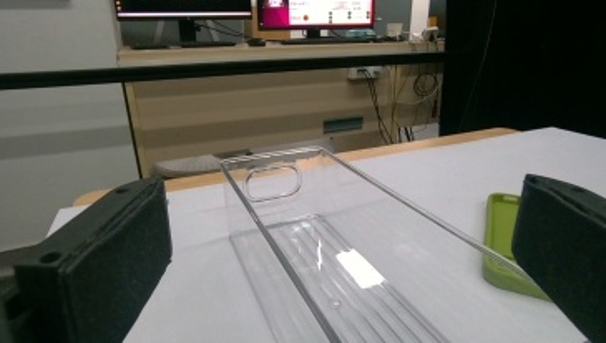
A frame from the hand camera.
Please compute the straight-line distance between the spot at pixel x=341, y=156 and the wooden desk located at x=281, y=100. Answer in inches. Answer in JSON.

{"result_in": 38.9}

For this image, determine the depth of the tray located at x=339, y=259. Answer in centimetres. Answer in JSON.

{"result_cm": 29.8}

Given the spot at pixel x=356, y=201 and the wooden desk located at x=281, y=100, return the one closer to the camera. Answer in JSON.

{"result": "spot at pixel x=356, y=201"}

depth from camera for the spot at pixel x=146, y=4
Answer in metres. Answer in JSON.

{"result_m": 1.534}

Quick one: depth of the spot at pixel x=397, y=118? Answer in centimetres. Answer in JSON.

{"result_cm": 177.2}

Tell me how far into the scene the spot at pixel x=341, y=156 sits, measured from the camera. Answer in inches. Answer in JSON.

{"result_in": 23.6}

